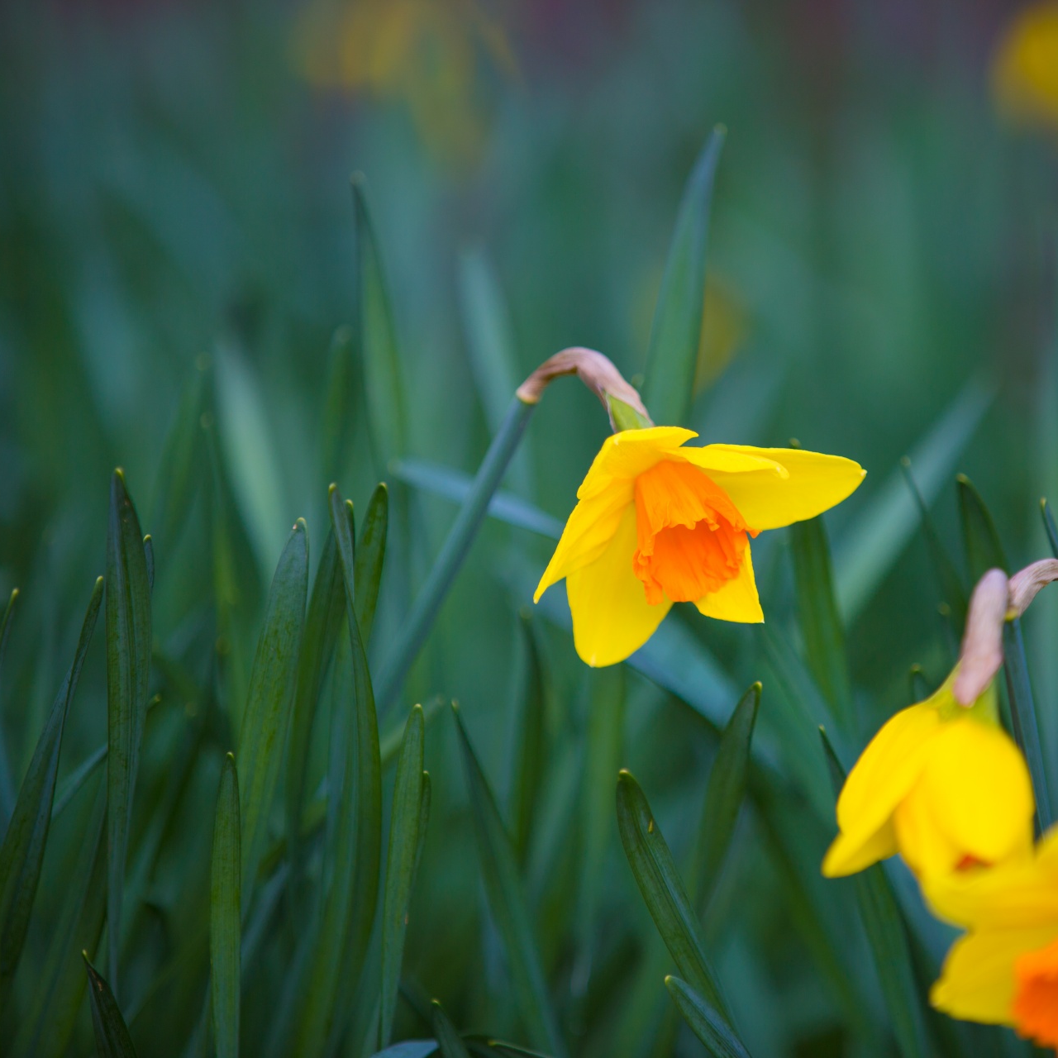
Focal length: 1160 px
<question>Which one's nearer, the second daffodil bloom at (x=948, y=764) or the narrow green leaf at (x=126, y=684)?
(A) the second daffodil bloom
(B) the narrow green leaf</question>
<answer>(A)</answer>
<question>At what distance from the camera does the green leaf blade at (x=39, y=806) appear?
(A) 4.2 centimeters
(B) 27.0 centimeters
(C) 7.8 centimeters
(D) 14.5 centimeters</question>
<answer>(B)</answer>
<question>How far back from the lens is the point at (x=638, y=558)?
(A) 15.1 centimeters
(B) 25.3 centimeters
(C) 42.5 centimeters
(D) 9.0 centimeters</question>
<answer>(B)</answer>
